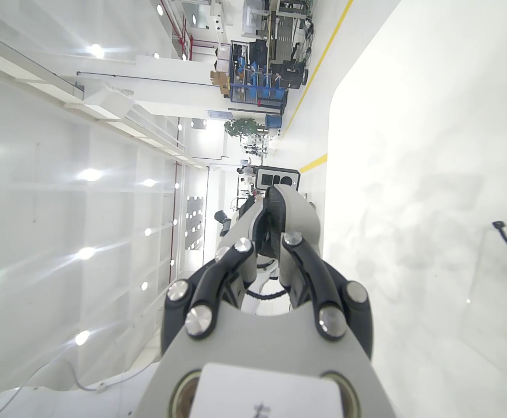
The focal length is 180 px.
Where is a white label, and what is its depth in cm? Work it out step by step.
Pixel: (227, 391)
Opposite edges: (197, 390), (338, 390)
Span in pixels = 338 - 197 = 141 px
Actual span ≈ 3.8 cm
Distance from the camera = focal length * actual span / span in pixels = 180 * 3.8 / 141 = 4.9 cm
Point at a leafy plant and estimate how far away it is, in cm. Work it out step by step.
Pixel: (240, 128)
Opposite edges: (225, 130), (258, 125)
Span in pixels = sqrt((258 - 225)^2 + (130 - 125)^2) = 33 px
Actual span ≈ 111.8 cm
Distance from the camera = focal length * actual span / span in pixels = 180 * 111.8 / 33 = 609.8 cm
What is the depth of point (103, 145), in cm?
451.1
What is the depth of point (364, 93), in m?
0.36
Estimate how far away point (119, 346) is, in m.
4.51
